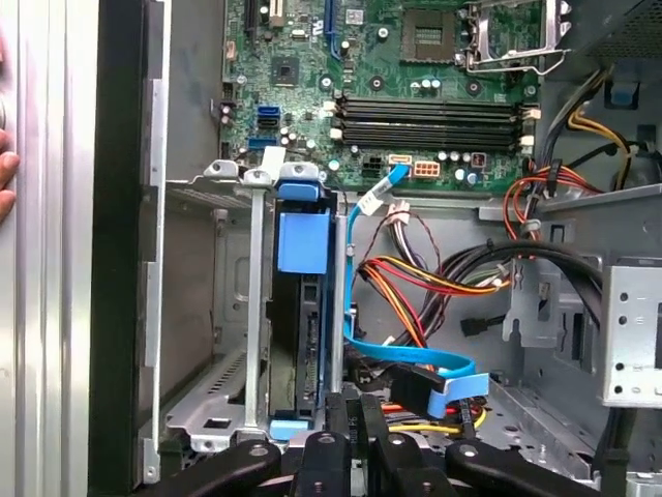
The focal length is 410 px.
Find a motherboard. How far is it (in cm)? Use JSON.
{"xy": [359, 85], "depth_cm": 31.7}
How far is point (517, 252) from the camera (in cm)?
27.0
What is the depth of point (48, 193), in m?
0.344
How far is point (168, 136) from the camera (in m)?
0.236
